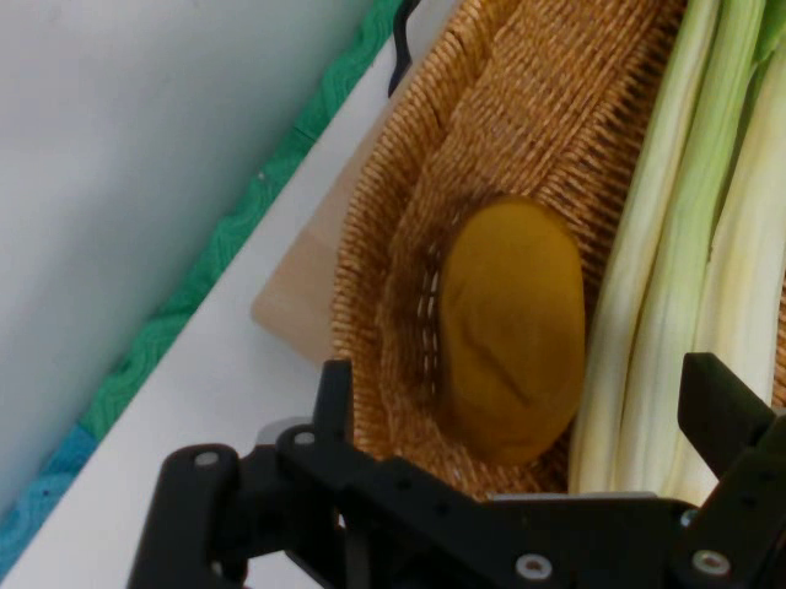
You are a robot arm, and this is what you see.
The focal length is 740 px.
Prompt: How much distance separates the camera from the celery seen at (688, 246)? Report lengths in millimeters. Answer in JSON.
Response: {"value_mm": 246}

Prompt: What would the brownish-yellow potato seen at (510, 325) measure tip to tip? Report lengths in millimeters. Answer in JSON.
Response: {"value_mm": 91}

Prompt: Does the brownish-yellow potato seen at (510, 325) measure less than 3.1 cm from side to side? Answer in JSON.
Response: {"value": false}

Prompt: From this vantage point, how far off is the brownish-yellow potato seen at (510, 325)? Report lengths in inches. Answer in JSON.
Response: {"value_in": 9.3}

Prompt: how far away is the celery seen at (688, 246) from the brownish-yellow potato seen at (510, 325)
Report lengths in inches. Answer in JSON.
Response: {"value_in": 2.6}

